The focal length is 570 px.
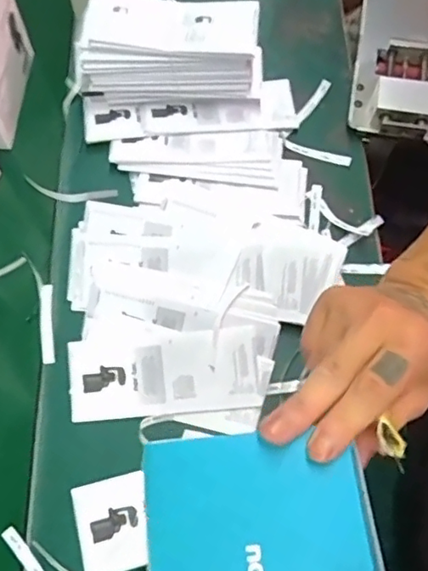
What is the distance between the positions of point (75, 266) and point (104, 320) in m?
0.068

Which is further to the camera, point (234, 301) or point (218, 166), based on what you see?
point (218, 166)

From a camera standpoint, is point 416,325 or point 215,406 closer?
point 416,325

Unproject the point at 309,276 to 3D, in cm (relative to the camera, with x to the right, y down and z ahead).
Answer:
(9.3, -1.0, 56.4)

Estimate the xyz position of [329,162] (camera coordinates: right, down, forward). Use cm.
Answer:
(13.1, -14.1, 65.0)

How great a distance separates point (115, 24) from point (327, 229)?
32.3cm

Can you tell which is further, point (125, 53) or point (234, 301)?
point (125, 53)

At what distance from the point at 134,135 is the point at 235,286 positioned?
22.4 cm

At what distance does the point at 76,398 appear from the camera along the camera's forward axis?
543mm

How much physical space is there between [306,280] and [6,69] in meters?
0.407

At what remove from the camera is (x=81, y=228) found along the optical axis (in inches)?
22.28

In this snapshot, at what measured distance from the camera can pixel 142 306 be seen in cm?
55.3

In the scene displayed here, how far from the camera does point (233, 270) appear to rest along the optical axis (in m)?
0.550

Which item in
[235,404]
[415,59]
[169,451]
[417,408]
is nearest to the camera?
[169,451]

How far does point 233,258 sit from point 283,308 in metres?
0.068

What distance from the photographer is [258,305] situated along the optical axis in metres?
0.550

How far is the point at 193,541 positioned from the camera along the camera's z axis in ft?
0.975

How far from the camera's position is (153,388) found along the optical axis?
1.799 feet

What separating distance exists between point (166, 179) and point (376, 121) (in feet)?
0.810

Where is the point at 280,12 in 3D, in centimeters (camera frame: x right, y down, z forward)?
(8.6, -35.5, 72.2)

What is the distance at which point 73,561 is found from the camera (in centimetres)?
50.5

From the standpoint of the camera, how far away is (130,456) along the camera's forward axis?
21.18 inches

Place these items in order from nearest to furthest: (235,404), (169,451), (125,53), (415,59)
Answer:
(169,451) < (235,404) < (125,53) < (415,59)
